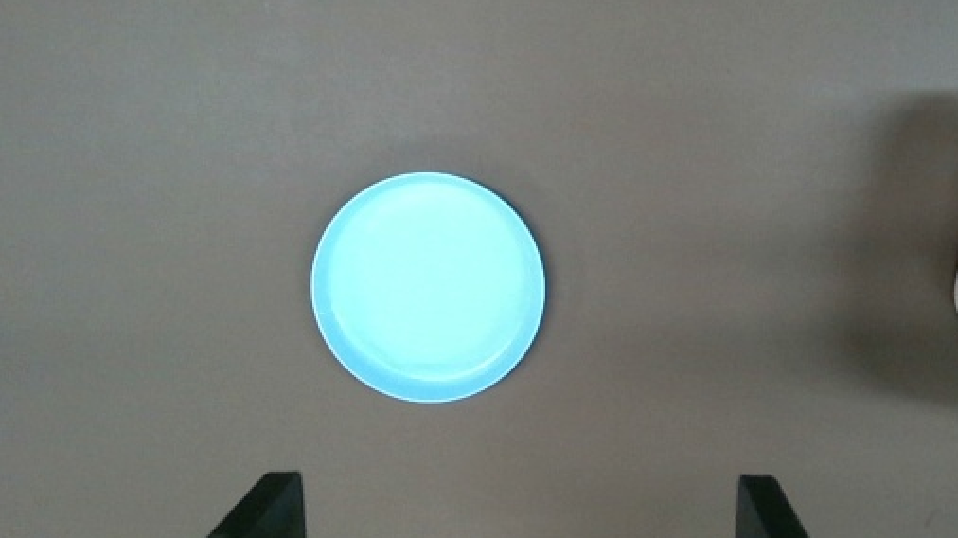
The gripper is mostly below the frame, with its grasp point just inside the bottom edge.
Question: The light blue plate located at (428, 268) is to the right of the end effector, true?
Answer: No.

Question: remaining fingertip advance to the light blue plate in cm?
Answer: 43 centimeters.

